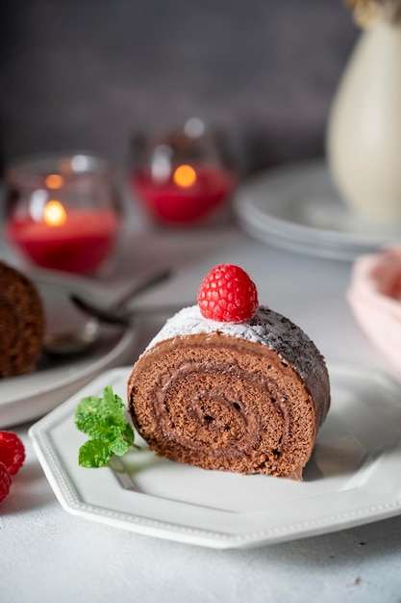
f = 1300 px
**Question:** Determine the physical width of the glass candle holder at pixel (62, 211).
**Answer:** Around 3.0 inches

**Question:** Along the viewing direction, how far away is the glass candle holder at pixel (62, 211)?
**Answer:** Around 30.0 inches

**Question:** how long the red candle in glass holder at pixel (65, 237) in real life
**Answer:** Around 2.5 inches

